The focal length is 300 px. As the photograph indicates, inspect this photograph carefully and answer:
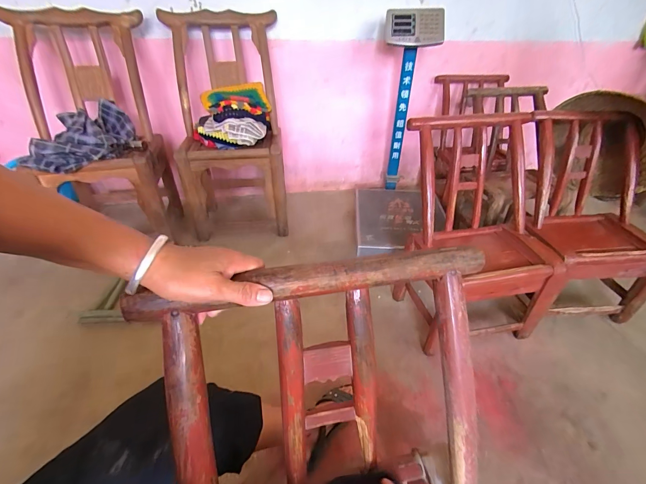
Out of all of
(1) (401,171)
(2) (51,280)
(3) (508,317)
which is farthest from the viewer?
(1) (401,171)

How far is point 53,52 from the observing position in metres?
1.201

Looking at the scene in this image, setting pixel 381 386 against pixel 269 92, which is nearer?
pixel 381 386

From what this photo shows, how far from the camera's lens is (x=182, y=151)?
1.196 meters

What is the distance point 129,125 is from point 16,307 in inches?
31.48

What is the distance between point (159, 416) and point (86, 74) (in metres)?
1.399

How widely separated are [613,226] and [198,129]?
1.574 metres

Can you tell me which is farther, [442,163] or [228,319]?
[442,163]

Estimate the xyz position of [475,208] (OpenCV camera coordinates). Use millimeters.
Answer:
(521, -115, 1037)

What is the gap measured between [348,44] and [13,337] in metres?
1.812

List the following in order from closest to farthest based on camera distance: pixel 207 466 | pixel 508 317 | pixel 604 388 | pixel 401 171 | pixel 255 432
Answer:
1. pixel 207 466
2. pixel 255 432
3. pixel 604 388
4. pixel 508 317
5. pixel 401 171

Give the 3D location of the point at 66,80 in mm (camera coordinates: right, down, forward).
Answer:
(-1032, -652, 1233)

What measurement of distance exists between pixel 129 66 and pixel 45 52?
28.9 centimetres

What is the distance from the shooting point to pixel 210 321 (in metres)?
1.143

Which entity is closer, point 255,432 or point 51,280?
point 255,432

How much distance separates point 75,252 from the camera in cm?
26.5

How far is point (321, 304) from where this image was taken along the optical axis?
117.8 centimetres

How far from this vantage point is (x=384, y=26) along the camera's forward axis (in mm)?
1446

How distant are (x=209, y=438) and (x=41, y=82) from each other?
1.614 meters

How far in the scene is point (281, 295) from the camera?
1.107 ft

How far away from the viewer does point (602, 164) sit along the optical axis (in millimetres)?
1130

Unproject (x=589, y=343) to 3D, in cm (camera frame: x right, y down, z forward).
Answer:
(87.9, 33.4, 99.9)

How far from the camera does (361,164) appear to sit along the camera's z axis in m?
1.829
